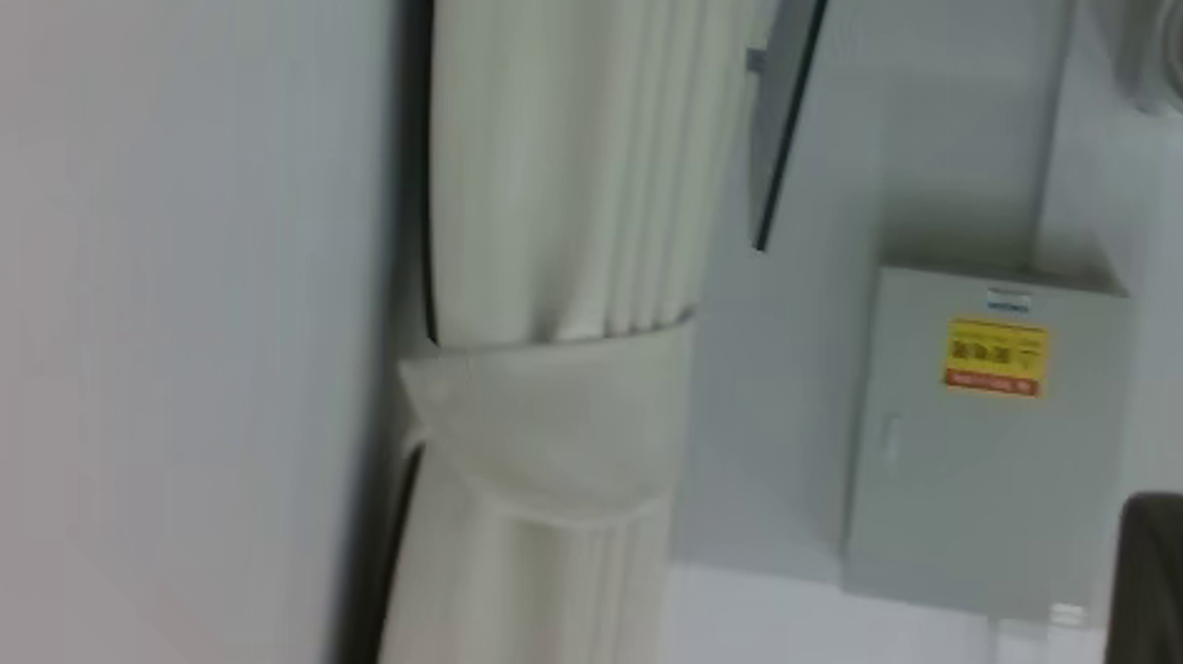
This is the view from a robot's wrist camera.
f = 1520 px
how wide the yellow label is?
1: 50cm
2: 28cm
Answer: 2
